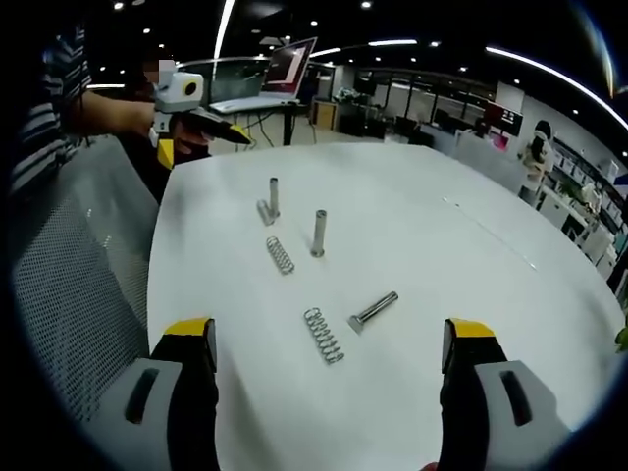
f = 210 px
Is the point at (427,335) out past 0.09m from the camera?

Yes.

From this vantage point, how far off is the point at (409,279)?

0.228m.

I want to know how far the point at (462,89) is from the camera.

3.279m.

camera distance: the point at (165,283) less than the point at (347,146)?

Yes.

